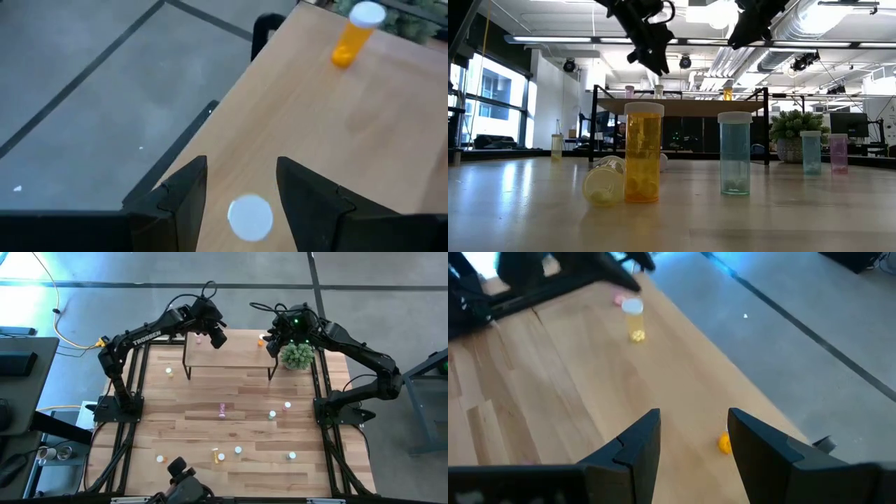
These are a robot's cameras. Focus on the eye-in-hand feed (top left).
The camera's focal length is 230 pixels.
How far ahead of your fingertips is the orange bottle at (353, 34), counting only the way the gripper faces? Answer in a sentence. Looking down the gripper's axis, the fingertips are behind the orange bottle at (353, 34) by 13.5 centimeters.
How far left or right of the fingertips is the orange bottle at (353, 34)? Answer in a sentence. The left/right displacement of the orange bottle at (353, 34) relative to the tool tip is 11.1 centimeters to the right.
